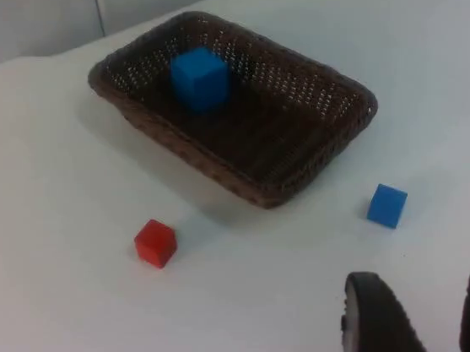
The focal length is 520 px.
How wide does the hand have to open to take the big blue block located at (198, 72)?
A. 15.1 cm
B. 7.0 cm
B
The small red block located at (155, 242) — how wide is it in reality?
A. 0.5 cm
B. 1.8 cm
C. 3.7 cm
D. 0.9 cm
C
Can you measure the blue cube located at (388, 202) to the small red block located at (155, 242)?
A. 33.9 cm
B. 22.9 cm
B
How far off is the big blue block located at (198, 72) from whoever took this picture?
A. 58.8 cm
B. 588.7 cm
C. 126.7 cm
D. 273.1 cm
A
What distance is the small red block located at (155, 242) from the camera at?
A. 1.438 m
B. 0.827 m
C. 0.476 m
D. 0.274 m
C
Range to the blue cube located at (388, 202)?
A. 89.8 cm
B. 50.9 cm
B
